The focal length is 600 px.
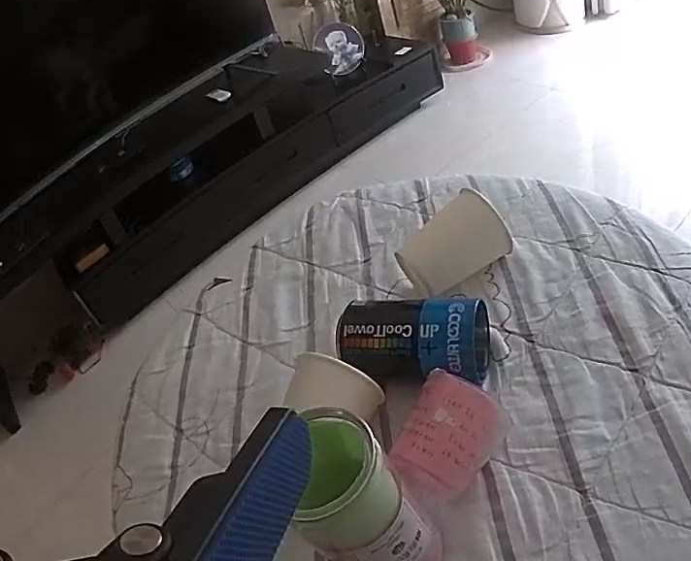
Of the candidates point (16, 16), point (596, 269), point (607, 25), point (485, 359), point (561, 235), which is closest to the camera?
point (485, 359)

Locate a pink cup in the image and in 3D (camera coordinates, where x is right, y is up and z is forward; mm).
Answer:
[446,434], at (62, -98, 369)

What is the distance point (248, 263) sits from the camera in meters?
0.652

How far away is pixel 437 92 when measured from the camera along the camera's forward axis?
7.465 ft

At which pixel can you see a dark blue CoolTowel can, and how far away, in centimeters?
(416, 336), 43.5 centimeters

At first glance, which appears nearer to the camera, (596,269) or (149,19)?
(596,269)

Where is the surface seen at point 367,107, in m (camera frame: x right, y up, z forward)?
(0.063, 0.621, 2.106)

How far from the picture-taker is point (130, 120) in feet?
6.007

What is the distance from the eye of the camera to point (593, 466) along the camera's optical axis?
367 mm

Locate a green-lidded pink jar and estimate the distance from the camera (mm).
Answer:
[357,505], 277 mm

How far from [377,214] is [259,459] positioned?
55.3 cm

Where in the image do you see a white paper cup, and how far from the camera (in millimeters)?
(455,238), 504 millimeters

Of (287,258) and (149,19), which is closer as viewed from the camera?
(287,258)

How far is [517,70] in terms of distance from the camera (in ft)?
7.575

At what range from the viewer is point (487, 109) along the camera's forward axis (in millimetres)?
2143

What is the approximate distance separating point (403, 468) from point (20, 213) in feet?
5.918

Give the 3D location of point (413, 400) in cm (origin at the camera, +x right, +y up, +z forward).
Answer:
(5.1, -9.3, 45.9)

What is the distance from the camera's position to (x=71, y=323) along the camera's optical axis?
1.951m

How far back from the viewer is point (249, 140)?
1.936 m

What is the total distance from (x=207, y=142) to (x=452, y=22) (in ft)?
3.945

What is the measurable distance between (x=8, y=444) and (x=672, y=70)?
276.3 centimetres
